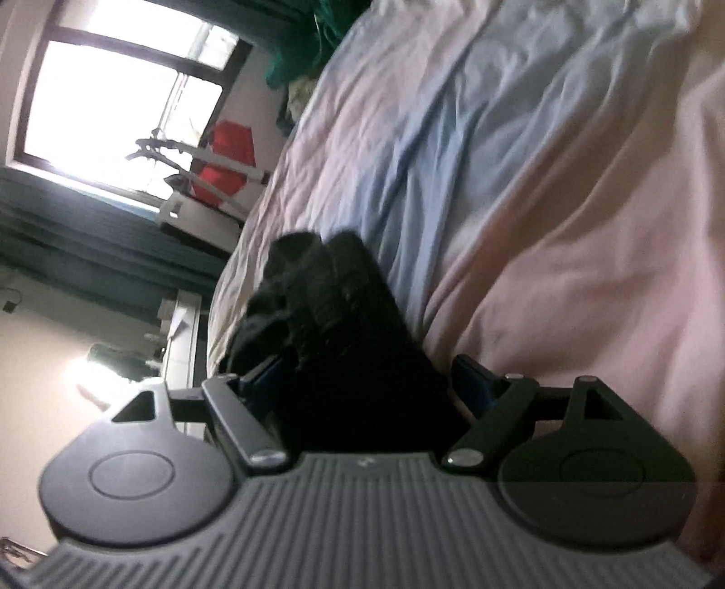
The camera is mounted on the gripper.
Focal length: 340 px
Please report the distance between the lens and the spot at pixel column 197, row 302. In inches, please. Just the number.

79.8

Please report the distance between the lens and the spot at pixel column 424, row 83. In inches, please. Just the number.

12.7

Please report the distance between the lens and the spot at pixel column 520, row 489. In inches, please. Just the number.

1.8

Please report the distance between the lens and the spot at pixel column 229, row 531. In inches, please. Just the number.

1.5

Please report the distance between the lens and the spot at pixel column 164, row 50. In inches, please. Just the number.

54.9

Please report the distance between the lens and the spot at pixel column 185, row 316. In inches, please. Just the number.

73.8

